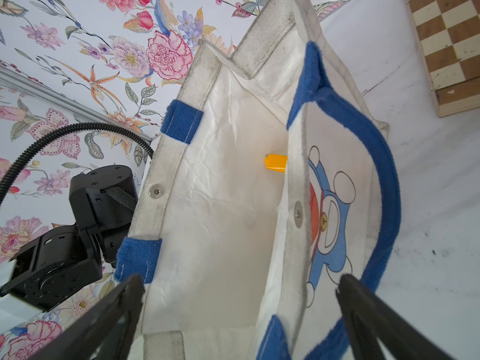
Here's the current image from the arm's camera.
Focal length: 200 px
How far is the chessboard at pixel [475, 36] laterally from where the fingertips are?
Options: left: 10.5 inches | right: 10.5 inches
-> right: 10.5 inches
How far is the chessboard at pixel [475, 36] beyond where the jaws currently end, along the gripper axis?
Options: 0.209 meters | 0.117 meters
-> 0.209 meters
